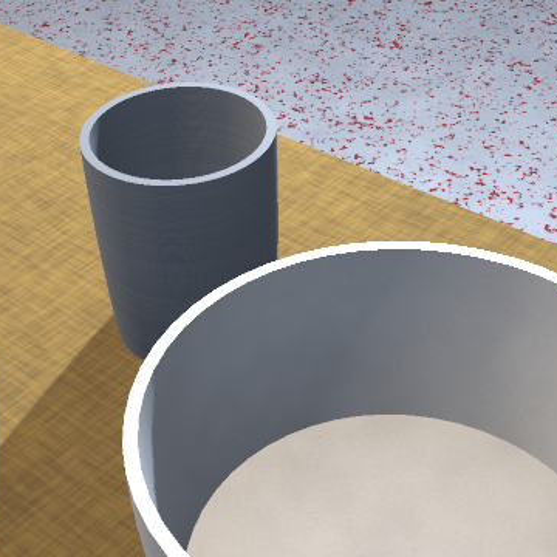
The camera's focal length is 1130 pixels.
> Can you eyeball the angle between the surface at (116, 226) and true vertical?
1°
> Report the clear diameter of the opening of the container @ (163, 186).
53mm
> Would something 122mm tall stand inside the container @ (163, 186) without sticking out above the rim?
no
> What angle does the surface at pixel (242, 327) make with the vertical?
2°
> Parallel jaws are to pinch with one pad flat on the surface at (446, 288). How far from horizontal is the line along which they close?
2°
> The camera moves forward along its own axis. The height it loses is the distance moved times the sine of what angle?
39°
